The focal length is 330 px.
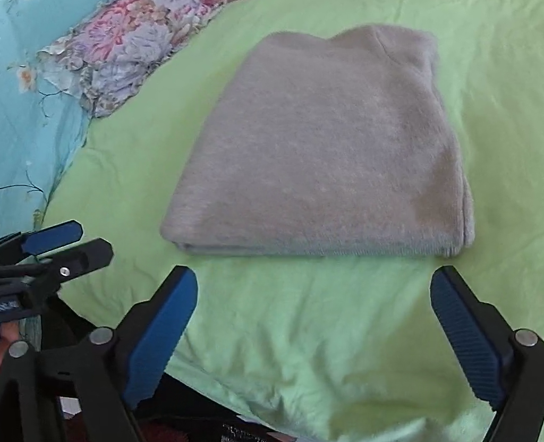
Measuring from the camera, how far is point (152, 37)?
0.631 m

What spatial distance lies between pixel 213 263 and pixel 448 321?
0.204 metres

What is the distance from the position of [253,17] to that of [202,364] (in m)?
0.617

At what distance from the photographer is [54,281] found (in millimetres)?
160

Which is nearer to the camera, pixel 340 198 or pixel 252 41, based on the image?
pixel 340 198

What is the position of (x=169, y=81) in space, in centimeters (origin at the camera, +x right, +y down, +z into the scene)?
(-20.8, -26.7, 58.4)

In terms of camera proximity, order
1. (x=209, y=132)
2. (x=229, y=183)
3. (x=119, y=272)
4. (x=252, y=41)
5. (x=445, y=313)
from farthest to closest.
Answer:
(x=252, y=41), (x=119, y=272), (x=209, y=132), (x=229, y=183), (x=445, y=313)

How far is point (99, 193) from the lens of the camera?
431 millimetres

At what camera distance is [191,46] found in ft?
2.126

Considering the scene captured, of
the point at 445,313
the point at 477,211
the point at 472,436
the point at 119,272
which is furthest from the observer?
the point at 119,272

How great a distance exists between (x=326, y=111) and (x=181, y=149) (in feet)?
0.709

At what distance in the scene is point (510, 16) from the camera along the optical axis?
0.298m

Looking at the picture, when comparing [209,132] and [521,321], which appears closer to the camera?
[521,321]

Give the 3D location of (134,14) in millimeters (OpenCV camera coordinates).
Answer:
(-328, -445, 584)

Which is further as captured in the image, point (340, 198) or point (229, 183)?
point (229, 183)

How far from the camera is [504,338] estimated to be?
0.066m

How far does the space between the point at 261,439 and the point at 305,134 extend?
457 mm

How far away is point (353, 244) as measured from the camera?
20.2 cm

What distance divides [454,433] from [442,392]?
2.7cm

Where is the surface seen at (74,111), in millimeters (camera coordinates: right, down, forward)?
(-434, -216, 587)

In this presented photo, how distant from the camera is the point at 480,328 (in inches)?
2.80

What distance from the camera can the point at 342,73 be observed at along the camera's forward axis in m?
0.266

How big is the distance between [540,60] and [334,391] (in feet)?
1.246
